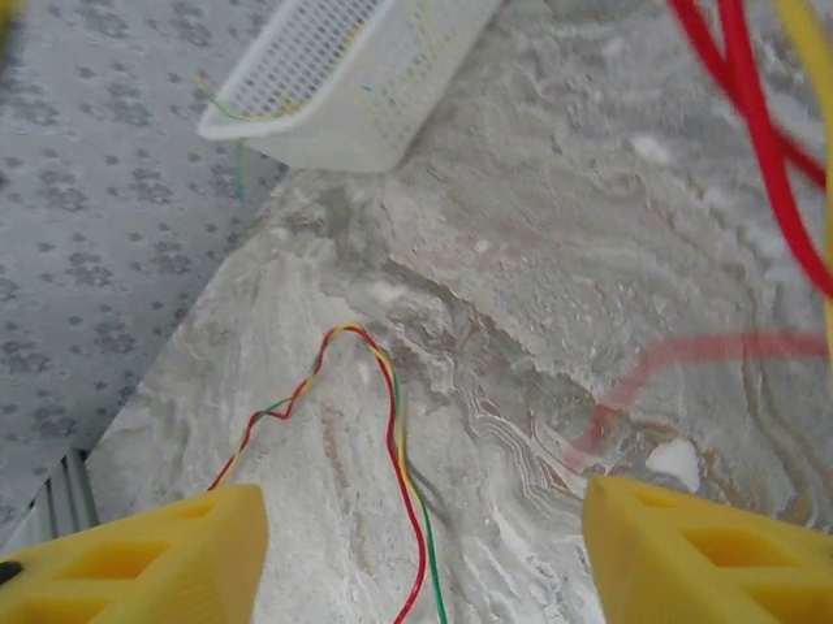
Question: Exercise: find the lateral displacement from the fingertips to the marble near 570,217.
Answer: right 9.0 centimetres

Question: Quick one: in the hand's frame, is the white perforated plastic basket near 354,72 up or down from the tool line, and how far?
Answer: up 7.3 centimetres

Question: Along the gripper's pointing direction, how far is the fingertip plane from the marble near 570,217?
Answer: 22.7 centimetres

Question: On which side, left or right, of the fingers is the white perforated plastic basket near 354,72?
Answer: left

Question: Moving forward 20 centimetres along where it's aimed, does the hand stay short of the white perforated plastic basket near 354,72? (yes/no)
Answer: yes

